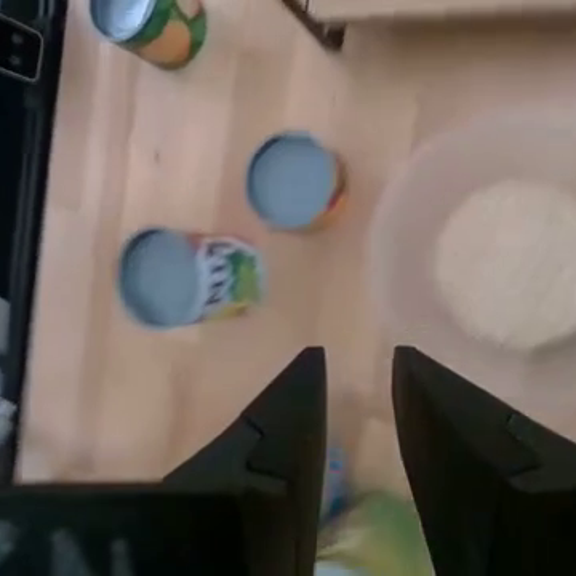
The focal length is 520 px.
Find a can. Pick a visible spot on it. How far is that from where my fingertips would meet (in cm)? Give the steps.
Where the fingertips would meet: pixel (368, 374), depth ≈ 10.9 cm
Can: pixel (154, 26), depth ≈ 35.7 cm
Ahead = object depth - fingertip depth = 35.7 - 10.9 = 24.8 cm
Right of the fingertips ≈ -12.3 cm
Down from the fingertips ≈ -19.7 cm
Total distance = √(ahead² + right² + down²) = √(24.8² + (-12.3)² + (-19.7)²) = 34.0 cm
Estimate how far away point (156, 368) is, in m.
0.422
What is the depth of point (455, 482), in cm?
7.7
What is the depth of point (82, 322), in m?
0.454
